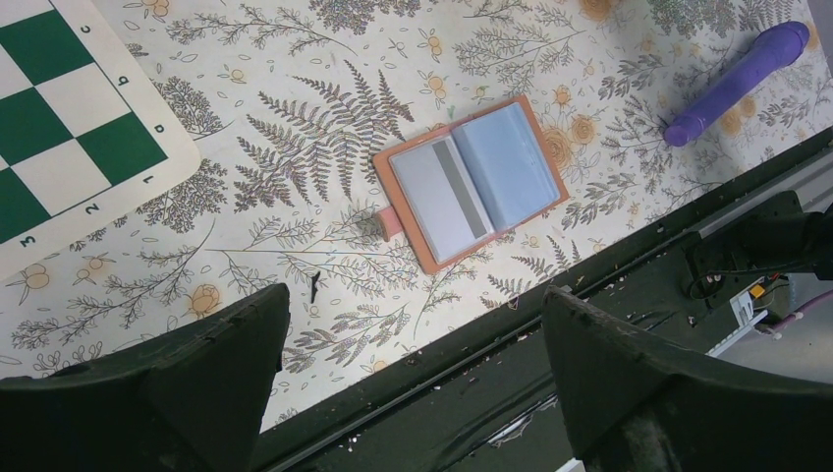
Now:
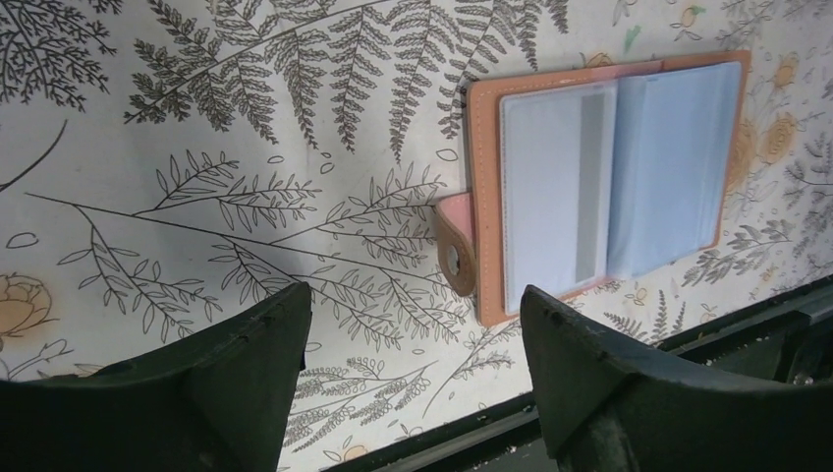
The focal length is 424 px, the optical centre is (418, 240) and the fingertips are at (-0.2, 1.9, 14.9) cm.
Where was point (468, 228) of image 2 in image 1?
[398, 224]
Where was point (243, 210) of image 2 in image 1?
[287, 239]
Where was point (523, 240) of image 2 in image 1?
[431, 223]
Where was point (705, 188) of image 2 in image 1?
[536, 169]
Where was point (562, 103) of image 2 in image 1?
[422, 151]
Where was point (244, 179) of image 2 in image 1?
[284, 225]
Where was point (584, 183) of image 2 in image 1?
[455, 185]
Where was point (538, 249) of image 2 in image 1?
[443, 226]
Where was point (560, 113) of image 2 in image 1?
[424, 155]
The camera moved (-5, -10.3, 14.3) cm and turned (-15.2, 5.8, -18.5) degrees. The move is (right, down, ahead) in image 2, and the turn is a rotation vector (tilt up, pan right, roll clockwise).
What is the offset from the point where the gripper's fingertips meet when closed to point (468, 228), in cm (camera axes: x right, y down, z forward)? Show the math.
In image 1: (398, 224)
Lens distortion: small
Without the rotation = (398, 224) rotated by (15.2, -5.8, 18.5) degrees = (378, 96)
Disparity in y = 96 - 228 = -132 px
Pixels from centre = 96 - 240 = -144 px
Depth = (focal length * move down - pixels from centre * move ahead) / disparity = (424 * (-10.3) - (-144) * 14.3) / (-132) = (-4367.2 - (-2059.2)) / (-132) = -2308 / (-132) = 17.5 cm
Right of the camera = (x - centre x) * depth / focal length = (468 - 418) * 17.5 / 424 = 2.1 cm
Down from the camera = (y - centre y) * depth / focal length = (228 - 240) * 17.5 / 424 = -0.5 cm
Offset = (right, down, depth) - fingertips = (2.1, -0.5, 17.5) - (-0.2, 1.9, 14.9) = (2.3, -2.4, 2.6) cm
If I closed now, would that point be between the fingertips? no
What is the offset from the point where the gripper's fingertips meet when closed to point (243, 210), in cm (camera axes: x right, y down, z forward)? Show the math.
In image 1: (287, 239)
Lens distortion: small
Without the rotation = (287, 239) rotated by (15.2, -5.8, 18.5) degrees = (258, 70)
Disparity in y = 70 - 210 = -140 px
Pixels from centre = 70 - 240 = -170 px
Depth = (focal length * move down - pixels from centre * move ahead) / disparity = (424 * (-10.3) - (-170) * 14.3) / (-140) = (-4367.2 - (-2431)) / (-140) = -1936.2 / (-140) = 13.8 cm
Right of the camera = (x - centre x) * depth / focal length = (243 - 418) * 13.8 / 424 = -5.7 cm
Down from the camera = (y - centre y) * depth / focal length = (210 - 240) * 13.8 / 424 = -1.0 cm
Offset = (right, down, depth) - fingertips = (-5.7, -1.0, 13.8) - (-0.2, 1.9, 14.9) = (-5.5, -2.9, -1.1) cm
If I closed now, would that point be between the fingertips? no
